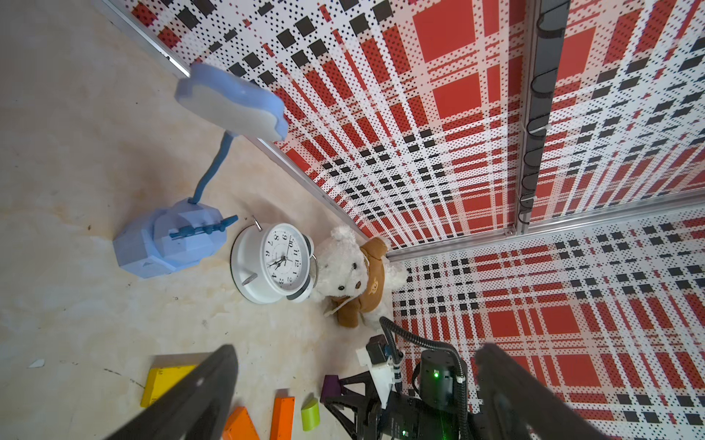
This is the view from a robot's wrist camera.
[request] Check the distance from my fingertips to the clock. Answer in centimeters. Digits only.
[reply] 28.7
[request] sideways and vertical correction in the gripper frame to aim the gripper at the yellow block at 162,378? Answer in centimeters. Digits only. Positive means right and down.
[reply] [-18.3, 14.5]
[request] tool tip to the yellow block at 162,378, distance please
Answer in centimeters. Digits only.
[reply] 24.8
